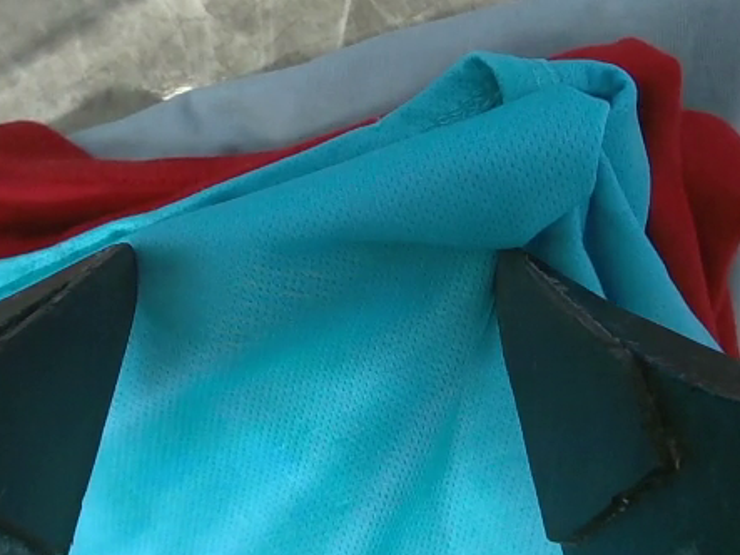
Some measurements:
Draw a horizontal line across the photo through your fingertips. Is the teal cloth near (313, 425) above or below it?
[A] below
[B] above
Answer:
A
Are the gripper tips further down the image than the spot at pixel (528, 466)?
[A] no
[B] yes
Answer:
A
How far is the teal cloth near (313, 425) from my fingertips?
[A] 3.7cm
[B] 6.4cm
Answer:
A
